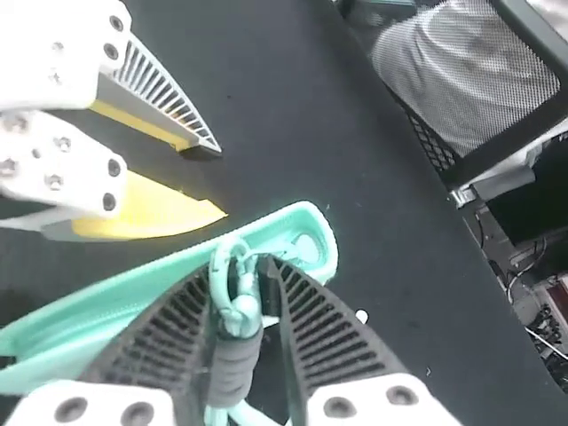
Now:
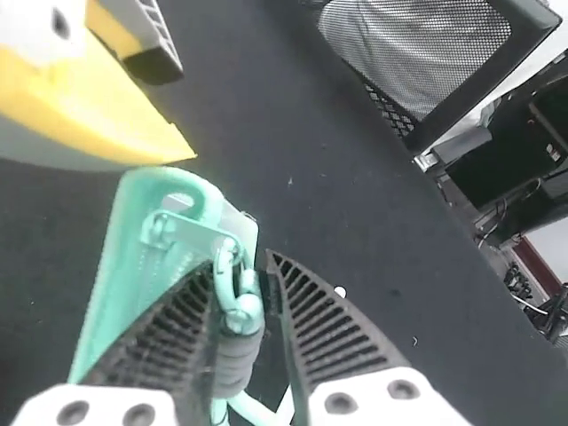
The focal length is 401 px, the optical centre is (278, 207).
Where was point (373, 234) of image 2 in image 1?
[401, 266]
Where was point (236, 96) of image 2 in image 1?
[289, 120]
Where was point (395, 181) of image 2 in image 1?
[429, 217]
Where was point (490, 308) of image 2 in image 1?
[507, 353]
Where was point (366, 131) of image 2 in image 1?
[407, 165]
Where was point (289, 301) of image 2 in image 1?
on the gripper
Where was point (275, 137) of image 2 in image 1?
[320, 162]
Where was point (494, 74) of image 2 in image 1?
[544, 122]
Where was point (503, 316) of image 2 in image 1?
[519, 362]
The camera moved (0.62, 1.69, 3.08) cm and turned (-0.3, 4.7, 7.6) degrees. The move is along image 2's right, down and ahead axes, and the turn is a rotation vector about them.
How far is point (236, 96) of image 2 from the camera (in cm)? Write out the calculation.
In image 1: (289, 120)
Lens distortion: small
Without the rotation = (289, 120) rotated by (0.3, -4.7, -7.6) degrees = (244, 119)
Parallax in y = 119 - 96 = 23 px
Pixels from centre = 119 - 207 = -88 px
Depth = (focal length * move down - pixels from centre * move ahead) / parallax = (401 * 1.69 - (-88) * 3.08) / 23 = (677.69 - (-271.04)) / 23 = 948.73 / 23 = 41.2 cm
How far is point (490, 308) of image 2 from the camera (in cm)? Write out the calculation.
In image 1: (507, 353)
Lens distortion: small
Without the rotation = (507, 353) rotated by (0.3, -4.7, -7.6) degrees = (481, 316)
Parallax in x = 481 - 490 = -9 px, too small to triangulate
Estimated depth ~ 42.9 cm
